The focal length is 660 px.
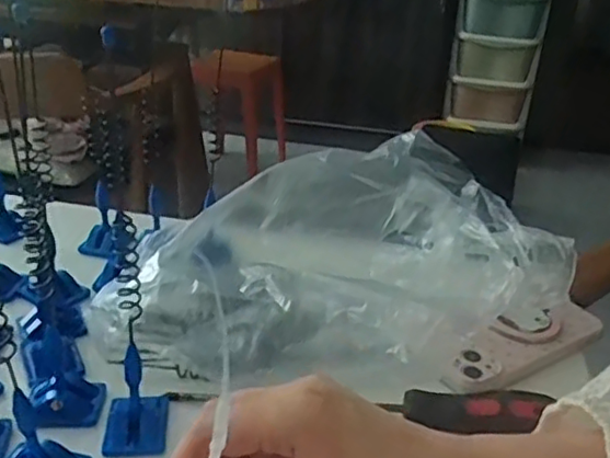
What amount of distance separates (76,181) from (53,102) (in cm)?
35.2

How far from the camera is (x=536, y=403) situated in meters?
0.379

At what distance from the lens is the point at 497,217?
50.6cm

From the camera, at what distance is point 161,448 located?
0.380 metres

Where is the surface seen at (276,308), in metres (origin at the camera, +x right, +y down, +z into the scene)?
(-0.017, 0.047, 0.389)

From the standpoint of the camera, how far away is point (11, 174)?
59.53 inches

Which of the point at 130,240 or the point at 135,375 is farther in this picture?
the point at 130,240

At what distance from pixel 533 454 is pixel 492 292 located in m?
0.141

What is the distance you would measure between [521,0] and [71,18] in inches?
65.57

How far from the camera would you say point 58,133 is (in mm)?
1456

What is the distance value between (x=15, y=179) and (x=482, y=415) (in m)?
1.376

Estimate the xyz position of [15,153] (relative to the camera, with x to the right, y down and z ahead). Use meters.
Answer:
(-0.630, -0.164, 1.462)

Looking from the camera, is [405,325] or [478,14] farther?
[478,14]

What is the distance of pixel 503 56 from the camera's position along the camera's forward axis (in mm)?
2682

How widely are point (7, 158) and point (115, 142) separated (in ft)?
0.792

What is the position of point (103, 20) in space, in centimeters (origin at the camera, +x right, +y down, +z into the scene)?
(-52.1, -53.9, 172.8)

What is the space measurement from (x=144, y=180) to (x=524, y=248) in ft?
4.295

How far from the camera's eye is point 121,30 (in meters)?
1.747

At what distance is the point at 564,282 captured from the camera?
0.445m

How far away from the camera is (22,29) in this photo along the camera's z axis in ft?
5.696

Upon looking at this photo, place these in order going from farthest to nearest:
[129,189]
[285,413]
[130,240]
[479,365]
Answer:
1. [129,189]
2. [130,240]
3. [479,365]
4. [285,413]

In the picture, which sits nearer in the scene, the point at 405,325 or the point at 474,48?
the point at 405,325

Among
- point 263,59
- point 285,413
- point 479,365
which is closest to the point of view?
point 285,413
